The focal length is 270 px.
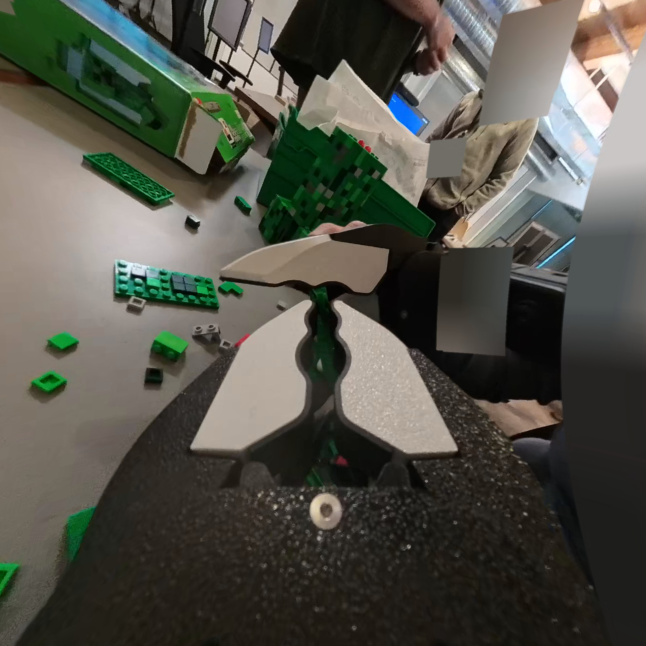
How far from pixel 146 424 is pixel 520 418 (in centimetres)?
87.4

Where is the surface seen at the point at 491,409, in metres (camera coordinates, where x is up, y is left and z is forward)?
(-0.230, -0.447, 0.720)

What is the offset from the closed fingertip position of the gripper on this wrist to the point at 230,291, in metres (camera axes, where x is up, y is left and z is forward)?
(0.018, 0.080, 0.088)

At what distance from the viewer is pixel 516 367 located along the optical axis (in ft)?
0.981

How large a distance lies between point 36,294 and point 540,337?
25.3cm

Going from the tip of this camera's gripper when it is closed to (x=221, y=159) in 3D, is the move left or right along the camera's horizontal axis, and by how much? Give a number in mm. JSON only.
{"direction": "left", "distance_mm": 128}

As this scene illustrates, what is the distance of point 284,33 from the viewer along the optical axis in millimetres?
923

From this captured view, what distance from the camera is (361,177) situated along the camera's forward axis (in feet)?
0.951

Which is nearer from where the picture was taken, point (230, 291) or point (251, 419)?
point (251, 419)

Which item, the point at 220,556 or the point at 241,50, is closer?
the point at 220,556

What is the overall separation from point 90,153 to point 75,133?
50 mm

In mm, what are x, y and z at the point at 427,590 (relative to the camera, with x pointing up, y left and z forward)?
(-40, -16, 41)

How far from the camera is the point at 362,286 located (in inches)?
6.02

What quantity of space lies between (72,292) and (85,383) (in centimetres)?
6.0

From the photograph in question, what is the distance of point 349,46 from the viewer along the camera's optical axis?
91.4 centimetres

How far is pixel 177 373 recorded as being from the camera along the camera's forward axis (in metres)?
0.156

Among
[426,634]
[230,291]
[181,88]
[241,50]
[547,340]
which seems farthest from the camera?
[241,50]

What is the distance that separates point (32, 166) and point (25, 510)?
0.235 m

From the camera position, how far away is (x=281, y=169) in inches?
14.97

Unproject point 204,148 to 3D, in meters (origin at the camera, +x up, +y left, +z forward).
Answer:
(0.208, 0.142, 0.323)

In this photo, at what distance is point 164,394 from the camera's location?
144 mm

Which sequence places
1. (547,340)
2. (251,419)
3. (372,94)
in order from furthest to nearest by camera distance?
1. (372,94)
2. (547,340)
3. (251,419)

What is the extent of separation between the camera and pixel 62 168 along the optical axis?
0.216m

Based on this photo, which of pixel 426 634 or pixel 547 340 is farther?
pixel 547 340

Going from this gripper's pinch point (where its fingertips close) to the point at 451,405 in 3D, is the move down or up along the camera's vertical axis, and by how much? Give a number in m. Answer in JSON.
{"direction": "down", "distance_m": 0.032}

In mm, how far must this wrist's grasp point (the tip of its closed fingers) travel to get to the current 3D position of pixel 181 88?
329

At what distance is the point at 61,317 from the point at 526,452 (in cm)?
44.7
